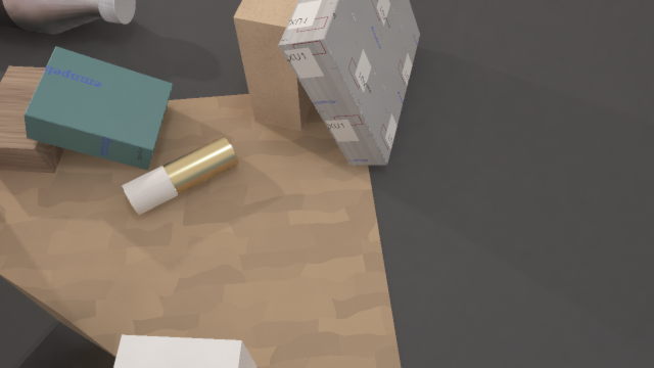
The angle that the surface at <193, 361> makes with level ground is 0 degrees.
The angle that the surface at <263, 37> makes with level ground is 90 degrees.
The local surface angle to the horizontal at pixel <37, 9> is 76 degrees.
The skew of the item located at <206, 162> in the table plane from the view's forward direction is 59 degrees.
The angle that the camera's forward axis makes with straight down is 31 degrees.
